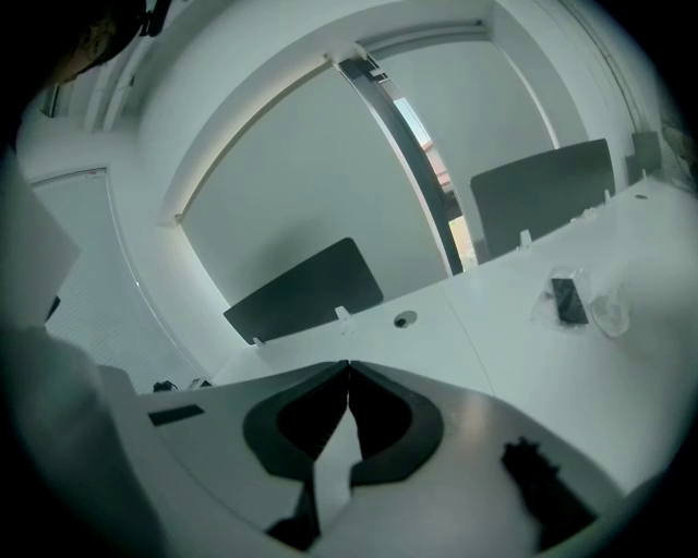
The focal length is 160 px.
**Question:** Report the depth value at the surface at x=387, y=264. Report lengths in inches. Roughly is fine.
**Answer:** It's 26 in away.

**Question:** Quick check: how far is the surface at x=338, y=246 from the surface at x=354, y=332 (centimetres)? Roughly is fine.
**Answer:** About 27 cm.

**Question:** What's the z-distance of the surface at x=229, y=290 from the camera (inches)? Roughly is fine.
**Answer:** The surface at x=229, y=290 sits about 35 in away.

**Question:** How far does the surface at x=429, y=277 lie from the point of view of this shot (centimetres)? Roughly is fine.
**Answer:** Looks like 65 cm.

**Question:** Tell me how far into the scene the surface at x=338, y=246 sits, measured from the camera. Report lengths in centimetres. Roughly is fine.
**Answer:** I'd say 48 cm.

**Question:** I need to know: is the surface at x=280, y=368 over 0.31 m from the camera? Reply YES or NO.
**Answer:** YES

